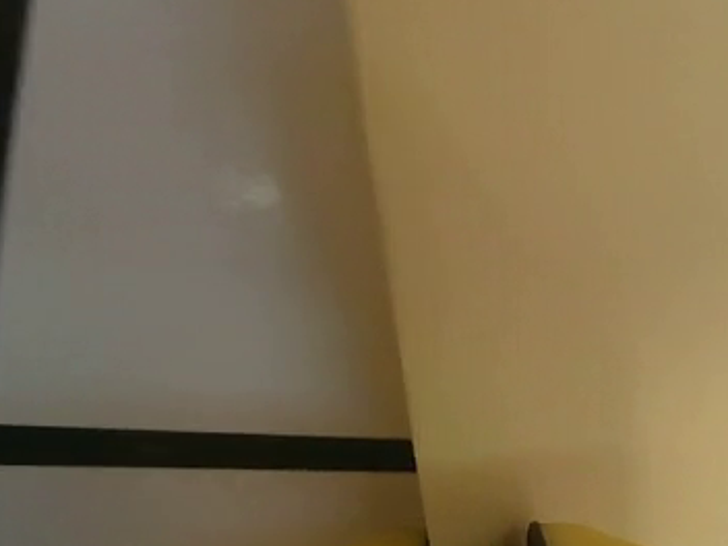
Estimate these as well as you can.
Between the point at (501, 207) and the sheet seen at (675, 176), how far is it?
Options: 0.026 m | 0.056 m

0.026 m

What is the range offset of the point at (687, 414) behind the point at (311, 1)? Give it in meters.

0.025 m

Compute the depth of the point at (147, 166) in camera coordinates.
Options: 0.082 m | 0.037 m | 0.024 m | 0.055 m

0.082 m

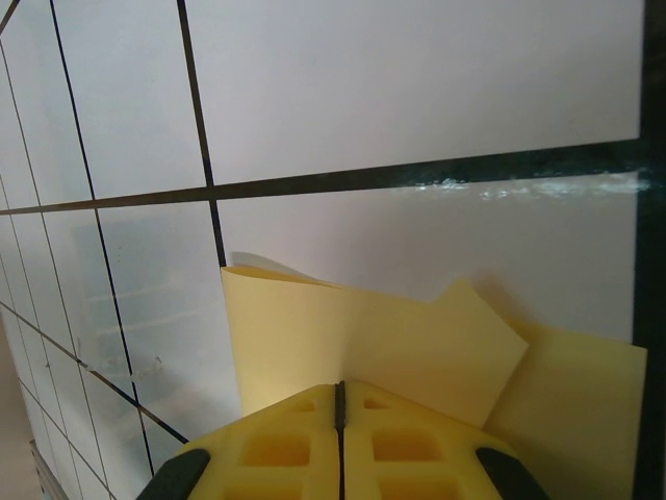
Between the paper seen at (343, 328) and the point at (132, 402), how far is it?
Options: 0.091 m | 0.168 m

0.168 m

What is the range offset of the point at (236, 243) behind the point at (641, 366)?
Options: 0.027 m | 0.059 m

0.059 m

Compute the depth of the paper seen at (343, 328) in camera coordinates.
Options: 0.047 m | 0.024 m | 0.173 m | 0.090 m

0.090 m

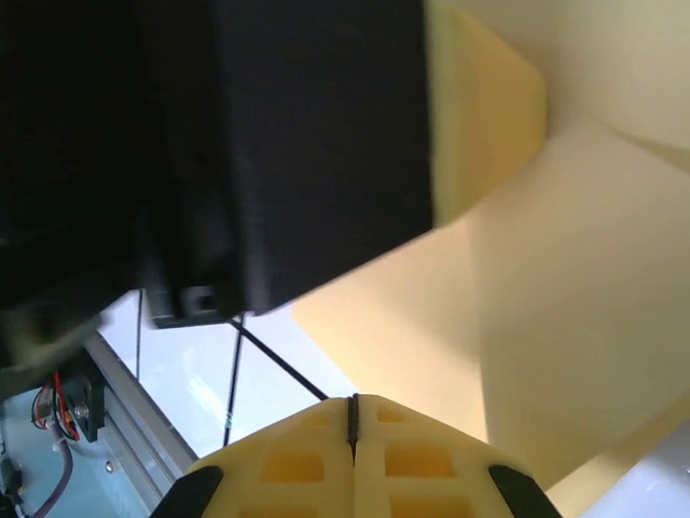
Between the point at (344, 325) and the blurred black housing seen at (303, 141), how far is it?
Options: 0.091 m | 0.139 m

0.091 m

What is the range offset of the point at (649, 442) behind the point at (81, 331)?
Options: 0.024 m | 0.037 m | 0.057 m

0.024 m

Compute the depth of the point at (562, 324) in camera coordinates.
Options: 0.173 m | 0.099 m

0.099 m

